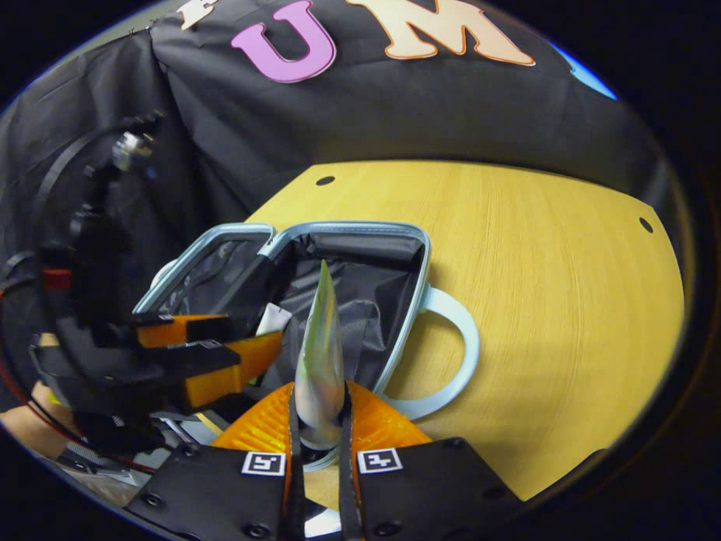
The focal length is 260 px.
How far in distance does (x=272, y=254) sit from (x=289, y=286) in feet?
0.214

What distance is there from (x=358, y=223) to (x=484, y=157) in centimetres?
43.7

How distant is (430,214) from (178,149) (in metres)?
0.746

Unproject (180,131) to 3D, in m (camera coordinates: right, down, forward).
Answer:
(-0.539, -0.516, 0.509)

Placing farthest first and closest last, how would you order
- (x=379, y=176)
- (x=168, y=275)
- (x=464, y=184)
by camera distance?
(x=379, y=176)
(x=464, y=184)
(x=168, y=275)

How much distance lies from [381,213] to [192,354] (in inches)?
16.34

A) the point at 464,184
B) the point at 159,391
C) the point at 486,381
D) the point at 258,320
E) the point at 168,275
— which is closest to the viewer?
the point at 159,391

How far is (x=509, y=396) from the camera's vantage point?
201 mm

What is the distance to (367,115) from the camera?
0.509 metres

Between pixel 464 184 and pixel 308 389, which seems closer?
pixel 308 389

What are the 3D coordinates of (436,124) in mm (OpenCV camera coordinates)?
(201, -391, 478)

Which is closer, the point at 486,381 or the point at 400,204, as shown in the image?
the point at 486,381

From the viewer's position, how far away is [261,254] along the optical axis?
0.344 m

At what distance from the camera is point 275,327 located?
31.8 centimetres

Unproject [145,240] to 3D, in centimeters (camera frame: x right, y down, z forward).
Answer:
(-83.0, -14.6, 69.2)

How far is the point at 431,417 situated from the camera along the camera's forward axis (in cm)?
21.4

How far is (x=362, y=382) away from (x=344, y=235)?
0.227 metres

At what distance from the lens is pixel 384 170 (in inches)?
23.24

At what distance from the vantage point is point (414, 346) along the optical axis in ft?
0.935

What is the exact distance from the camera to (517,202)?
16.10 inches

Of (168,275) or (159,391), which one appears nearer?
(159,391)

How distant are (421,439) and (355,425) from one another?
31mm

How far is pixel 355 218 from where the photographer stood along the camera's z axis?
1.562ft
